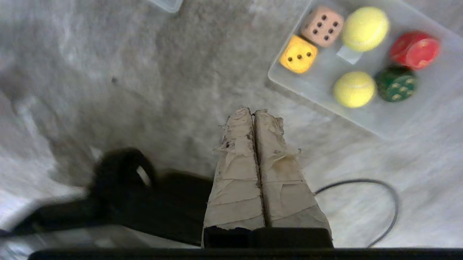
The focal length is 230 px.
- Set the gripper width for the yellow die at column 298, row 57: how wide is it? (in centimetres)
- 4.9 centimetres
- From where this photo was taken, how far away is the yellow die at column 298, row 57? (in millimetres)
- 377 millimetres
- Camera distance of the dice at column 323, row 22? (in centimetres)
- 34.6 centimetres
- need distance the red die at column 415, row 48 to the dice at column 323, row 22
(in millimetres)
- 150 millimetres
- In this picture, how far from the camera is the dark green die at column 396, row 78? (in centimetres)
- 38.0 centimetres
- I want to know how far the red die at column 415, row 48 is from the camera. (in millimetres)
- 356 millimetres
